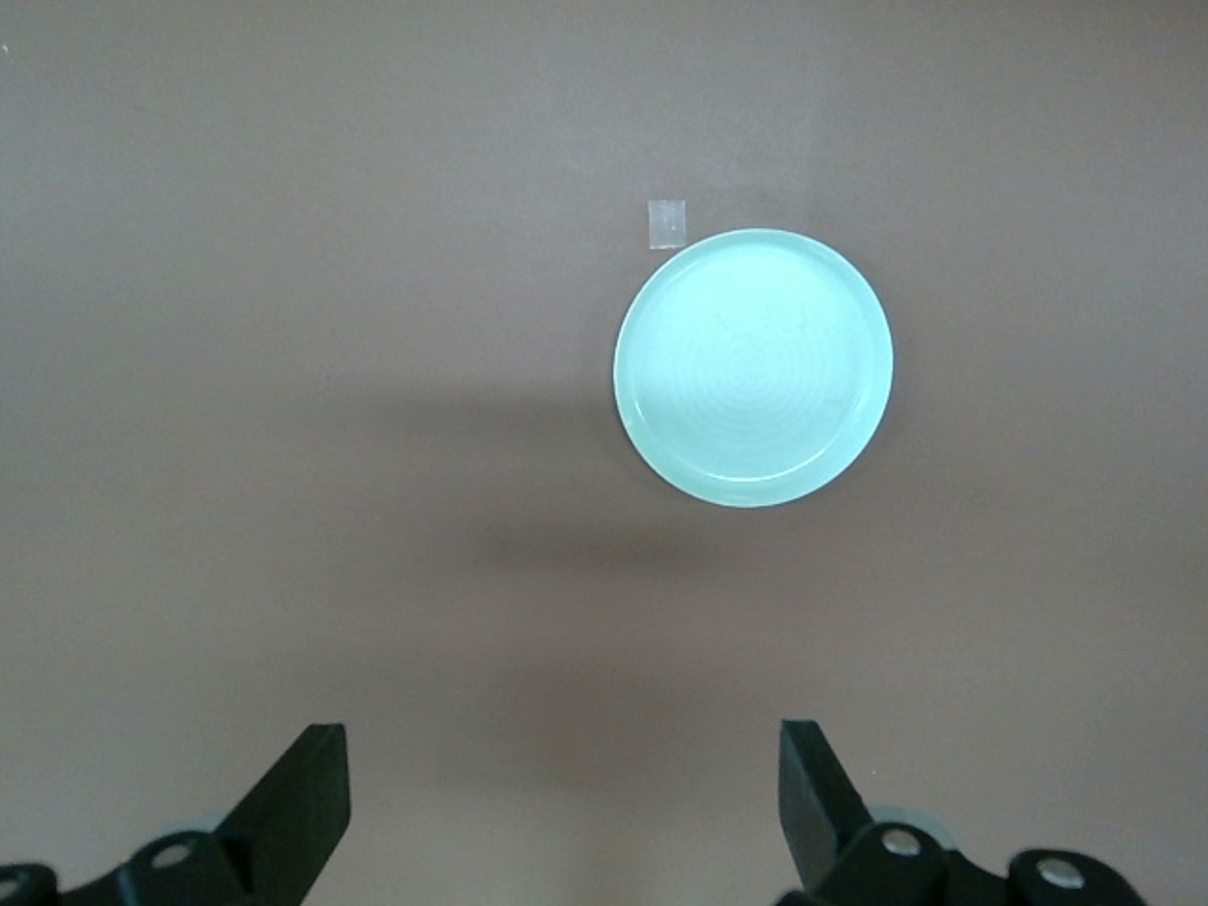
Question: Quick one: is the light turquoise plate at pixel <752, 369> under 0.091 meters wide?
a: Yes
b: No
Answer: b

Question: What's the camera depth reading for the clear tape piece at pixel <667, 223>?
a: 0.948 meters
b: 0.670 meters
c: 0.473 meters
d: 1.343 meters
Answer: c

